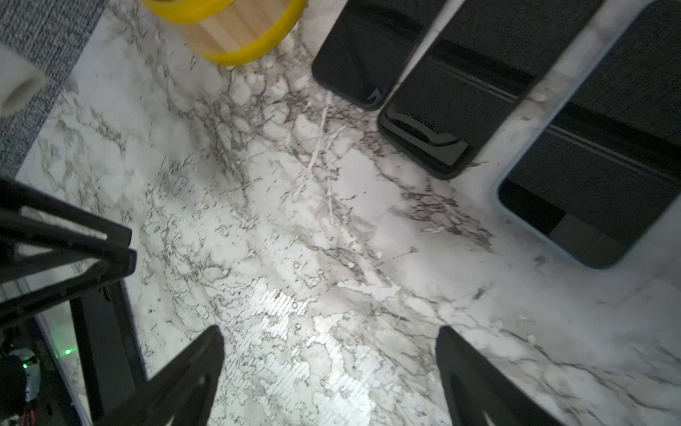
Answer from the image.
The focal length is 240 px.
Operator: In this camera frame, is the phone located at <377, 33> above or below where the gripper is pointing, i.e. should it move up or down?
Robot: Up.
Operator: Could you tell me how far to the left or right the phone located at <377, 33> is from the fingers?
Robot: Right 1.6 in.
Operator: Estimate how much forward motion is left before the fingertips draw level with the phone located at <377, 33>.
Robot: ~6.7 in.
